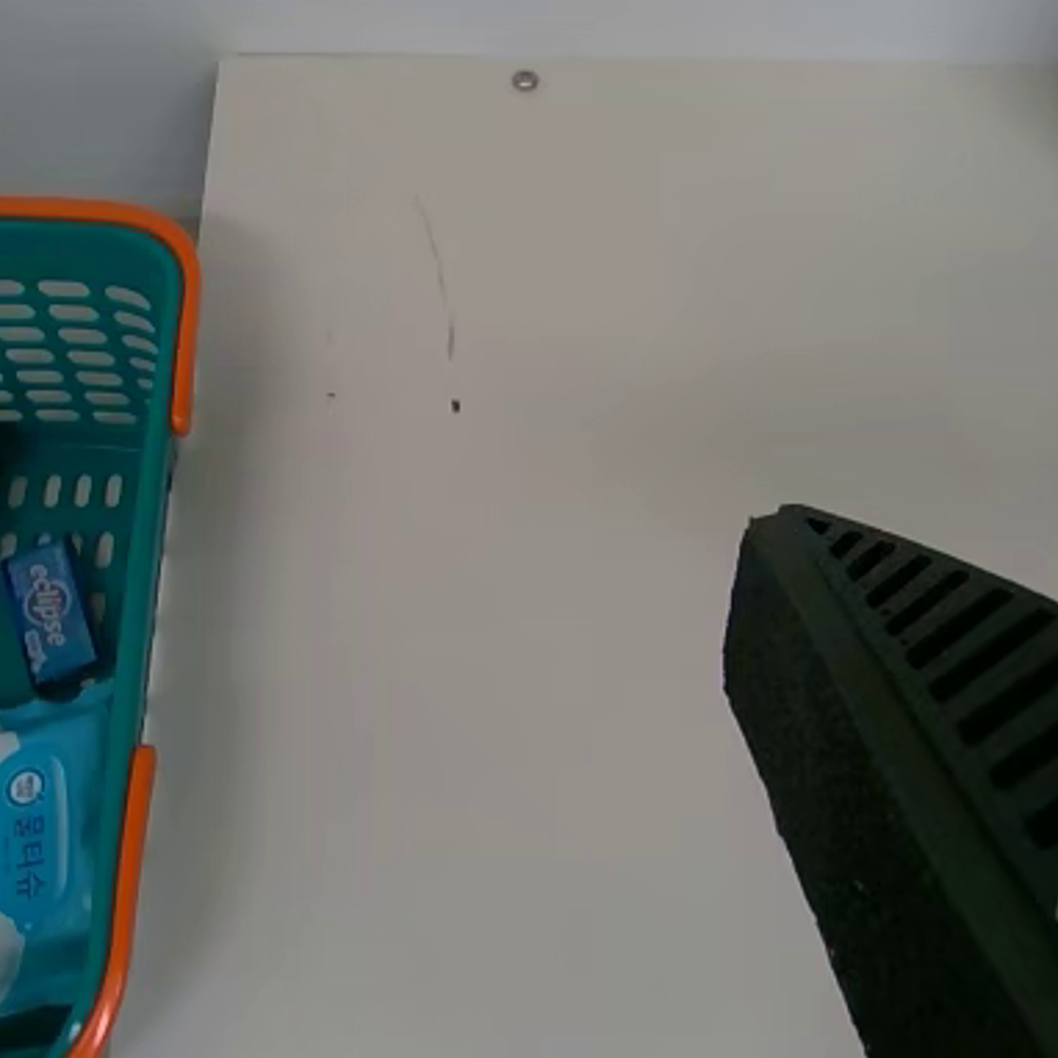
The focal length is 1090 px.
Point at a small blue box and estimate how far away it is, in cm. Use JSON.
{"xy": [48, 613], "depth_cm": 57.2}
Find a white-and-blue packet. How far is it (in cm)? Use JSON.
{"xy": [23, 848], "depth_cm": 48.9}
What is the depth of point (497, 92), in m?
0.584
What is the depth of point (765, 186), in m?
0.560
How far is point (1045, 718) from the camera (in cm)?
8.0
